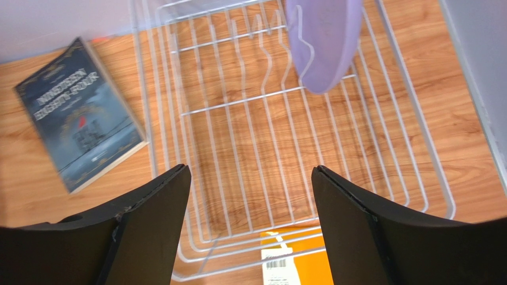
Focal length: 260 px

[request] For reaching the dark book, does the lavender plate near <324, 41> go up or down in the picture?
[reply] Down
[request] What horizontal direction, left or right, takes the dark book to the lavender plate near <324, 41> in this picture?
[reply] Right
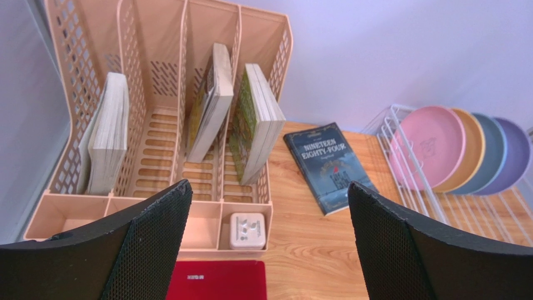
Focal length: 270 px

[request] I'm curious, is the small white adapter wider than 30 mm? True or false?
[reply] True
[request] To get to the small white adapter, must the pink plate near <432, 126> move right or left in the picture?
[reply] Left
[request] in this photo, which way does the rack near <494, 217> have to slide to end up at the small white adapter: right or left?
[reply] Left
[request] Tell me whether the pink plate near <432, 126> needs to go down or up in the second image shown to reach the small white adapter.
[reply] Down
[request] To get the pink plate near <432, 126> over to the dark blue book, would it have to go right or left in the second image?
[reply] Left
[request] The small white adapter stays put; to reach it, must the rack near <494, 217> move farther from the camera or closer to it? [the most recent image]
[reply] Closer
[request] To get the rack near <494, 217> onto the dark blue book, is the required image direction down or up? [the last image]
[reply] Up
